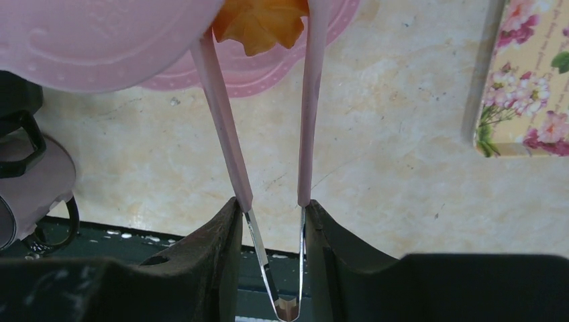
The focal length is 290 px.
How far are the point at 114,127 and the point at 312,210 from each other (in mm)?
255

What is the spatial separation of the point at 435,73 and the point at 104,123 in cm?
32.6

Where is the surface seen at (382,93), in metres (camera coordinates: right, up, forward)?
(0.094, 0.067, 0.278)

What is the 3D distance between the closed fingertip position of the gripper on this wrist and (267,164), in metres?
0.16

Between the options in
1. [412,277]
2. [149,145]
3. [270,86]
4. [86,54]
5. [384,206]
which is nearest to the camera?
[412,277]

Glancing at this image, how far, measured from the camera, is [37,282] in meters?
0.03

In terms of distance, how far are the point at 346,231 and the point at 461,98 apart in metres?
0.25

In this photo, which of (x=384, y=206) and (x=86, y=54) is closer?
(x=86, y=54)

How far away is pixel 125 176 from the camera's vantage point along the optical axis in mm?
316

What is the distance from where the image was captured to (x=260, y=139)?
298mm

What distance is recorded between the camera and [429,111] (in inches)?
11.23

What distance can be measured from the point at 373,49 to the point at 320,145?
0.10 meters

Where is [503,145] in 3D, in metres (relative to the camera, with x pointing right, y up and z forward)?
(0.225, 0.018, 0.295)

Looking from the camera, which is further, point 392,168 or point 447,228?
point 447,228

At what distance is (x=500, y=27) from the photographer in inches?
9.74

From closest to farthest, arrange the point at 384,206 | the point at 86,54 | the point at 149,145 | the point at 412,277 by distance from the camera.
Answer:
the point at 412,277, the point at 86,54, the point at 149,145, the point at 384,206

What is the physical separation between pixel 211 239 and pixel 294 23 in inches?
3.21

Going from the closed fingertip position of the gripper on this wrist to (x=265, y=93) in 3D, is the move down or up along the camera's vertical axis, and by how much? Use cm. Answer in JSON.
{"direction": "up", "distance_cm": 8.7}

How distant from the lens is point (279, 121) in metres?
0.29

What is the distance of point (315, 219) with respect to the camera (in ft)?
0.36

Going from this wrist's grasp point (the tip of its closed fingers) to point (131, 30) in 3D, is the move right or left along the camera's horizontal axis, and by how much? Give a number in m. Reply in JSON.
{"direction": "left", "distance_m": 0.028}

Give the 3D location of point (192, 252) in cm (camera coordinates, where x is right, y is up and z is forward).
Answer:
(-2.5, -2.5, 7.9)

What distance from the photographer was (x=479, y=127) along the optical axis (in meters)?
0.29

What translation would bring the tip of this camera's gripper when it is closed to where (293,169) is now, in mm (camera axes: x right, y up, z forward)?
(13, 14, 164)

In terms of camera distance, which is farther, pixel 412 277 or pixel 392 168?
pixel 392 168

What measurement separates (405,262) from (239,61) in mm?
254

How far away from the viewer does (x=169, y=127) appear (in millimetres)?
292
